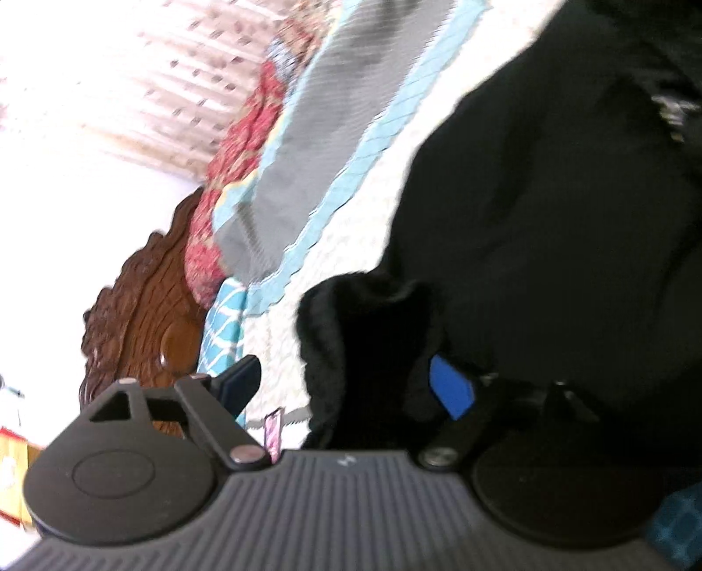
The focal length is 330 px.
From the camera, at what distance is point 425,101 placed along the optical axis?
0.29 metres

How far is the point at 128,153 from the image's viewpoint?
4.197ft

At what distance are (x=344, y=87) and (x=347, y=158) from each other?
5.71 inches

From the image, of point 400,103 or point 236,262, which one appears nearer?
point 400,103

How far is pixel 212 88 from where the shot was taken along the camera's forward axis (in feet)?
3.44

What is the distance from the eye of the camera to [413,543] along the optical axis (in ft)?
0.12

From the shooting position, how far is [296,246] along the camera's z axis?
599 millimetres

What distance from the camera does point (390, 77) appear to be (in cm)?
38.6

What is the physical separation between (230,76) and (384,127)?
1016 mm

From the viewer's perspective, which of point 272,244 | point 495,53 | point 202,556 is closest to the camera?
point 202,556

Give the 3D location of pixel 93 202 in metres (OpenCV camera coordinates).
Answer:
(-1.217, -0.425, 1.190)

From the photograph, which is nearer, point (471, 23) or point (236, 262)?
point (471, 23)

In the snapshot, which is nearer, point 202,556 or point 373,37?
point 202,556

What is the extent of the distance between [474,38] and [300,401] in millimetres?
441

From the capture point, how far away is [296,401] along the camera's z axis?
0.39 m

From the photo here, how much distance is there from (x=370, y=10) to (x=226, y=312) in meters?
0.78

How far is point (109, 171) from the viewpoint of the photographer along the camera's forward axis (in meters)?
1.26

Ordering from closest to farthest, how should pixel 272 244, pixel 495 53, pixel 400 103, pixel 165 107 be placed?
pixel 495 53 → pixel 400 103 → pixel 272 244 → pixel 165 107

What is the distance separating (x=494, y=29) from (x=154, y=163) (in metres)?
1.64

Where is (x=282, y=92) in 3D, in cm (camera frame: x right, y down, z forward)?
(-18.3, -56.5, 79.9)

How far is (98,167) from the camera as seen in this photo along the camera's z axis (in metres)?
1.23

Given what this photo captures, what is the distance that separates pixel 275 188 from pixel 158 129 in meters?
1.01

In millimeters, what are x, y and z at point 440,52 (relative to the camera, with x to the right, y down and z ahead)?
(103, -261, 280)
